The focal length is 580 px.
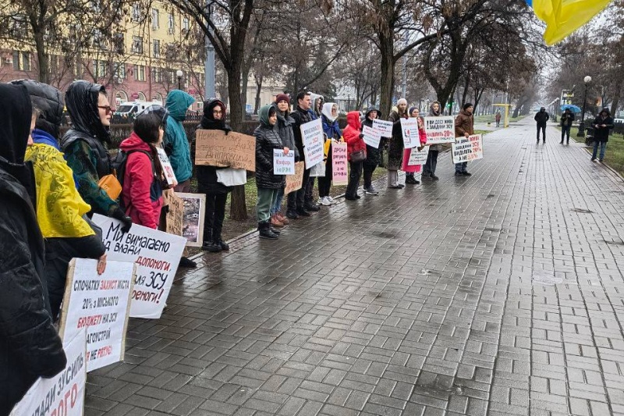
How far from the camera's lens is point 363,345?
4730 mm

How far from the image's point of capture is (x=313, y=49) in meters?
26.9

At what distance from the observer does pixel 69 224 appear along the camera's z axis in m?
3.27

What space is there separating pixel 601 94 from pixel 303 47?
42.5 meters

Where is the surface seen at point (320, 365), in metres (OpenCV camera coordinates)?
(0.07, 1.18, 4.34)

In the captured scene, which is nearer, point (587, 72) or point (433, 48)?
point (433, 48)

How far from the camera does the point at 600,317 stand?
18.0 ft

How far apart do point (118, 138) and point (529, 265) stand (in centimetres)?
1350

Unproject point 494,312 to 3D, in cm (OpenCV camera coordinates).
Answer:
(176, 101, 558)

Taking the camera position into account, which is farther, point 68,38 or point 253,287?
point 68,38

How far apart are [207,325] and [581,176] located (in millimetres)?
14312

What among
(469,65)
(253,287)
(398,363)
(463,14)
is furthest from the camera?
(469,65)

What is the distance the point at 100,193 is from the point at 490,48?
21.7m

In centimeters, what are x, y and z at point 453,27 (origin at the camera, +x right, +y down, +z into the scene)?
(448, -570, 1831)

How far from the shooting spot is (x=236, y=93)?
30.5 feet

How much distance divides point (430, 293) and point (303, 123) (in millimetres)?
4445

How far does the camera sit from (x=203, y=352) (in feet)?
14.9

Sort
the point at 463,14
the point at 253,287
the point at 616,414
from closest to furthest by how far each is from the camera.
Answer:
the point at 616,414 < the point at 253,287 < the point at 463,14

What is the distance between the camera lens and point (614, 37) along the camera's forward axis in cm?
3522

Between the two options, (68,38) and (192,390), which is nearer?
(192,390)

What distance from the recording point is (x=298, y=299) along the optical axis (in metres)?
5.82

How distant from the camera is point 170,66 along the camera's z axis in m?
44.2

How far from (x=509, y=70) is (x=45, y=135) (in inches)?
978
